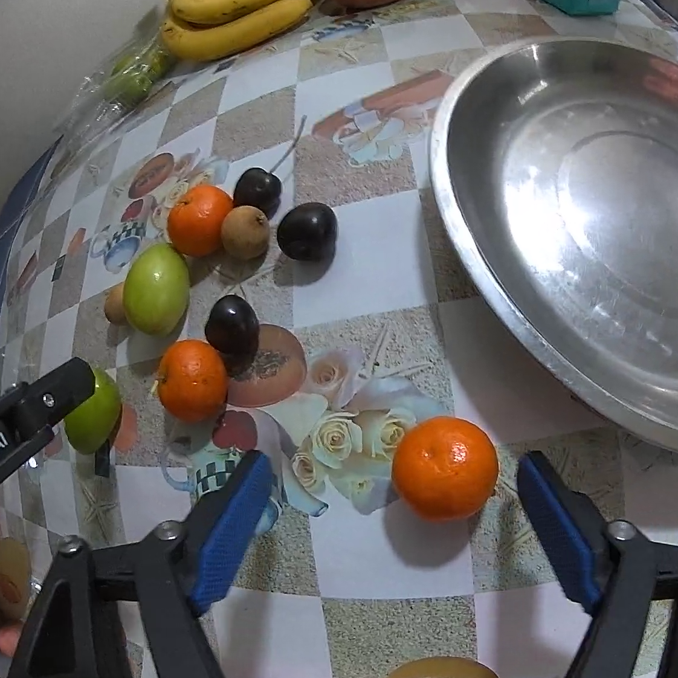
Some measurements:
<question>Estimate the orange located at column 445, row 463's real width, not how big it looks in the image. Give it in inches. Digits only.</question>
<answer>1.4</answer>
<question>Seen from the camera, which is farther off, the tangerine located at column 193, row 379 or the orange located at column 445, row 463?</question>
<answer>tangerine</answer>
